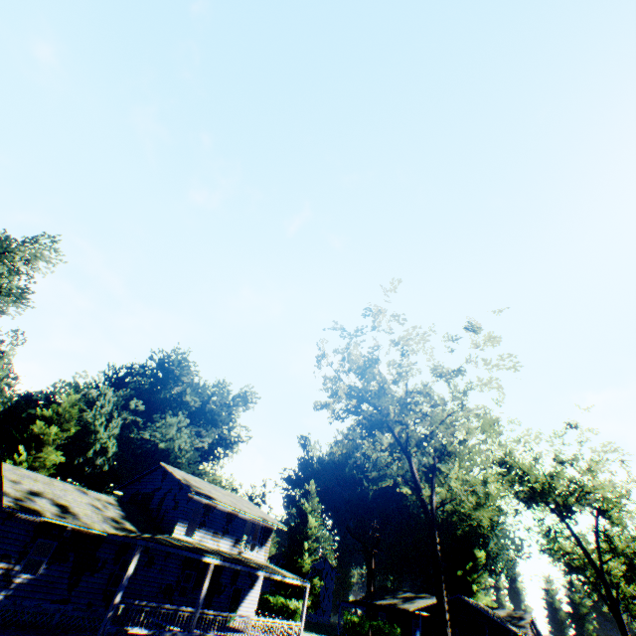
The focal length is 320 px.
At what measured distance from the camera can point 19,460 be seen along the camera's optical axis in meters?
28.3

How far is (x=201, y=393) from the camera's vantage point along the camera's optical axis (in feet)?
164

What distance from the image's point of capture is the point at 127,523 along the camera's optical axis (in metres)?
21.4

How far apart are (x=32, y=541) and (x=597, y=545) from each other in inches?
2217

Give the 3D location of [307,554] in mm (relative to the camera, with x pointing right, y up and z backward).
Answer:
(-1573, -35579, -47938)

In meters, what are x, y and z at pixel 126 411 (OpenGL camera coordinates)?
(-24.85, -12.20, -41.31)

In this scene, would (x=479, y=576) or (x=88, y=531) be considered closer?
(x=88, y=531)

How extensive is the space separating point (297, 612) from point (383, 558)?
37250 mm

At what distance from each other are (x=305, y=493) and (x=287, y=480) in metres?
23.1

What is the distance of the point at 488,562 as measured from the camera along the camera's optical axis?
6550cm

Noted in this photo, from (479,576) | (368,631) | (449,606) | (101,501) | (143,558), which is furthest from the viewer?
(479,576)

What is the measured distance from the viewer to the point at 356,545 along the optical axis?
76.4 meters

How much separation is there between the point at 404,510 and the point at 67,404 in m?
57.4

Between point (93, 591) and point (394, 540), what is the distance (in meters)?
61.6

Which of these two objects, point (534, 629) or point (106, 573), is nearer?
point (106, 573)

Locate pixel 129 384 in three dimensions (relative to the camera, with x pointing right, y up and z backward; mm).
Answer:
(-27833, -9767, -47000)

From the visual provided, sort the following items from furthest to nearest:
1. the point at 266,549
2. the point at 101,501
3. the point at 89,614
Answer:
the point at 266,549, the point at 101,501, the point at 89,614

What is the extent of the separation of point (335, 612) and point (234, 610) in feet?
242

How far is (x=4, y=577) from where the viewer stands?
15.8 metres

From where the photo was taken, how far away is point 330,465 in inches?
2977

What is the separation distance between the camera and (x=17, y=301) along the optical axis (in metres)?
34.1

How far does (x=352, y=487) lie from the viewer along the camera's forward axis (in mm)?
64000

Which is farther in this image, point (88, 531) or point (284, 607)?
point (284, 607)
